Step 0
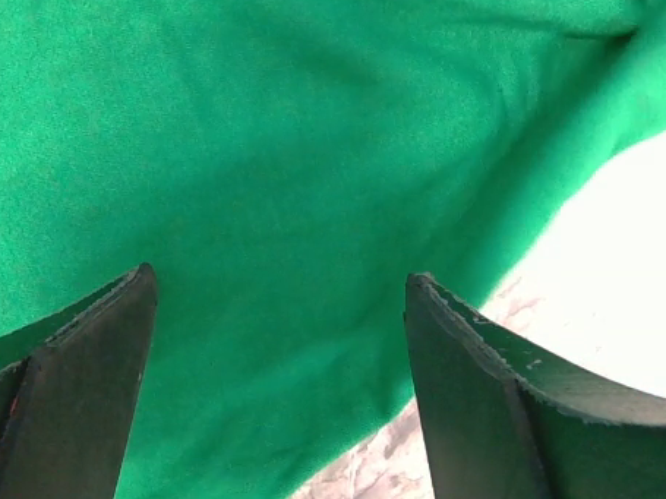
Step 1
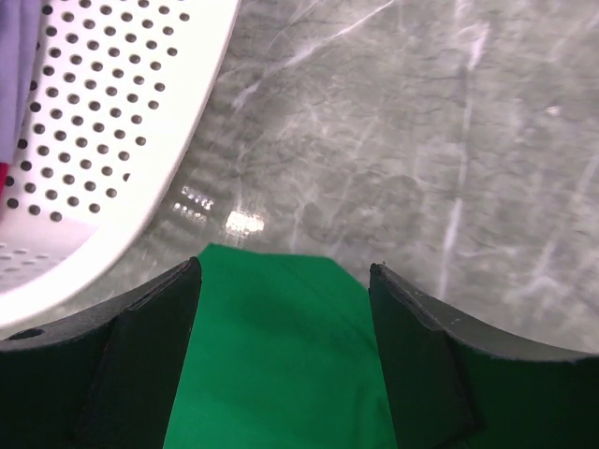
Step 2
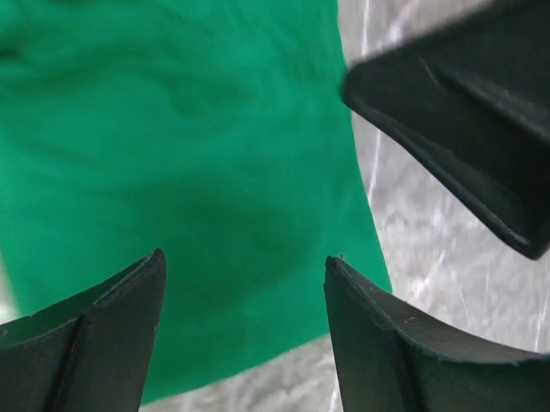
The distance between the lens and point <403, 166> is 30 cm.
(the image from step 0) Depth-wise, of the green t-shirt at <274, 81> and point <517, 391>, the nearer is point <517, 391>.
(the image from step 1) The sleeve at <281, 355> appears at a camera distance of 21 cm.
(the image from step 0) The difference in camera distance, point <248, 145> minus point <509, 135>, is -3 cm.
